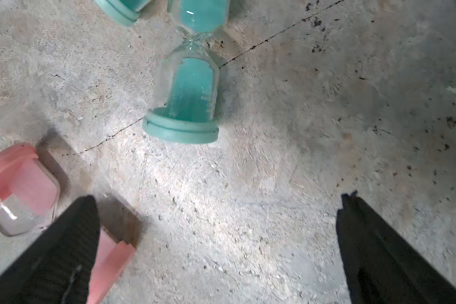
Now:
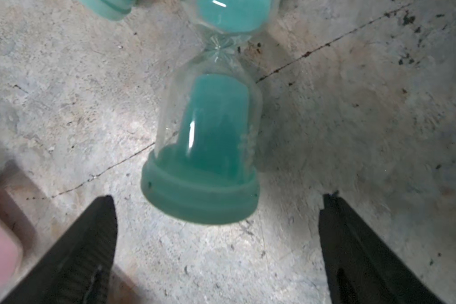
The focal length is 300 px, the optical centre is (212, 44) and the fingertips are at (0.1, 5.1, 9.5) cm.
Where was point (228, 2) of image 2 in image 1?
[197, 12]
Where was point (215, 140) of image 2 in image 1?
[190, 98]
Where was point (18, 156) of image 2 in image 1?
[56, 125]
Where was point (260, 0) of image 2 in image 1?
[218, 11]
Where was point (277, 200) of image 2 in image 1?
[235, 147]
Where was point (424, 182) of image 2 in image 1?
[331, 130]
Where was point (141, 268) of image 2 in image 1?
[142, 200]
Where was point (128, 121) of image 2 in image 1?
[134, 97]
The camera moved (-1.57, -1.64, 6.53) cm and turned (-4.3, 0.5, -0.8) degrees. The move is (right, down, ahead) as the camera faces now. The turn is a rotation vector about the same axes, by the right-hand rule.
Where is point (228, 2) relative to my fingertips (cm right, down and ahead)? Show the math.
In image 1: (197, 12)
Lens distortion: small
Without the rotation = (197, 12) rotated by (4.3, -0.5, 0.8) degrees = (195, -11)
Disparity in x = 195 - 228 = -33 px
Pixels from centre = 195 - 212 = -17 px
Depth = (focal length × move right - pixels from centre × move ahead) / disparity = (300 × (-1.57) - (-17) × 6.53) / (-33) = (-471 - (-111.01)) / (-33) = -359.99 / (-33) = 10.9 cm
Right of the camera = (x - centre x) × depth / focal length = (228 - 212) × 10.9 / 300 = 0.6 cm
Down from the camera = (y - centre y) × depth / focal length = (2 - 44) × 10.9 / 300 = -1.5 cm
Offset = (right, down, depth) - fingertips = (0.6, -1.5, 10.9) - (0.1, 5.1, 9.5) = (0.5, -6.6, 1.4) cm
Between the fingers? no
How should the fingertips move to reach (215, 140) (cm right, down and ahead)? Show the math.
In image 1: (190, 98)
Lens distortion: small
Without the rotation = (190, 98) rotated by (4.3, -0.5, 0.8) degrees = (187, 75)
Disparity in y = 75 - 140 = -65 px
Pixels from centre = 75 - 44 = 31 px
Depth = (focal length × move down - pixels from centre × move ahead) / disparity = (300 × (-1.64) - 31 × 6.53) / (-65) = (-492 - 202.43) / (-65) = -694.43 / (-65) = 10.7 cm
Right of the camera ≈ 0.1 cm
Down from the camera ≈ 3.2 cm
Offset = (right, down, depth) - fingertips = (0.1, 3.2, 10.7) - (0.1, 5.1, 9.5) = (0.0, -1.9, 1.2) cm
Between the fingers? no
